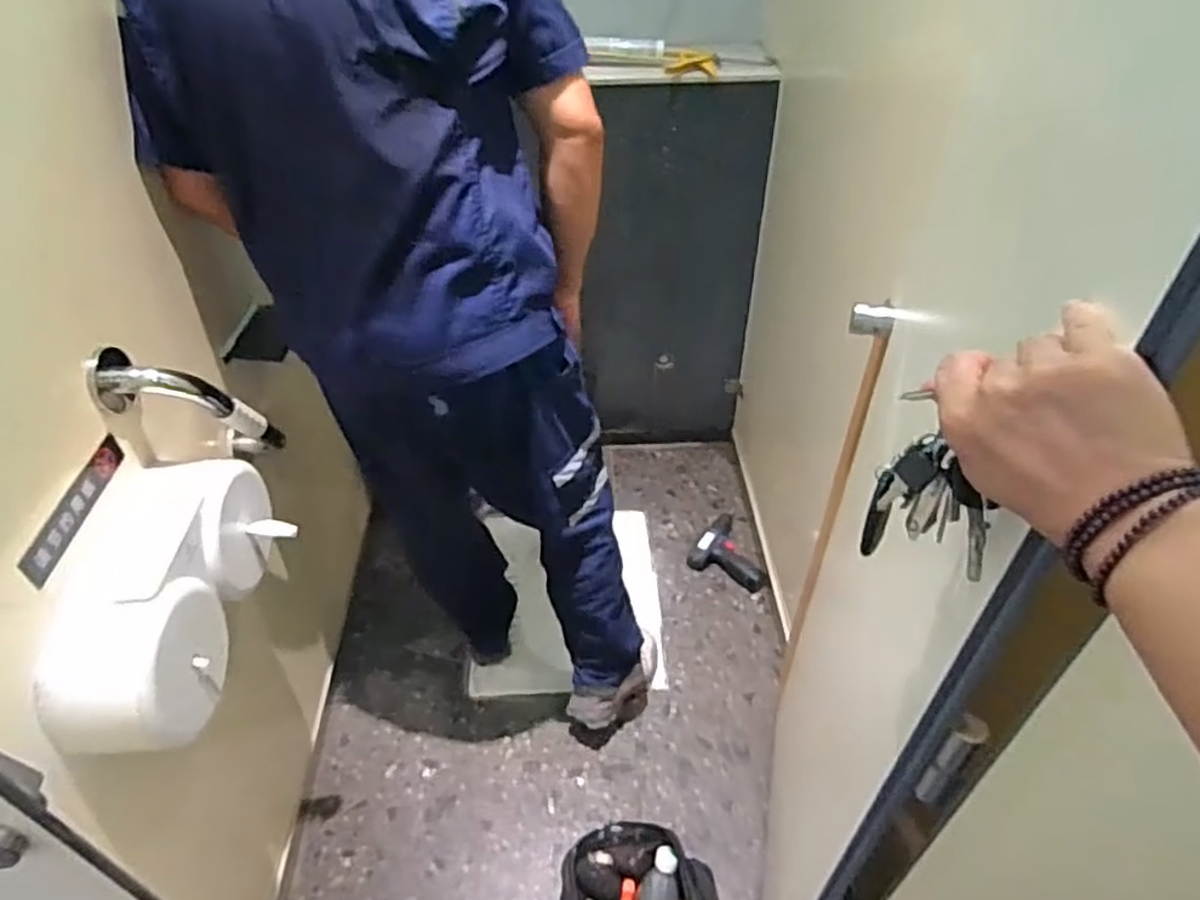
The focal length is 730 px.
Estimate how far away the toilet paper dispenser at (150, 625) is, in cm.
86.3
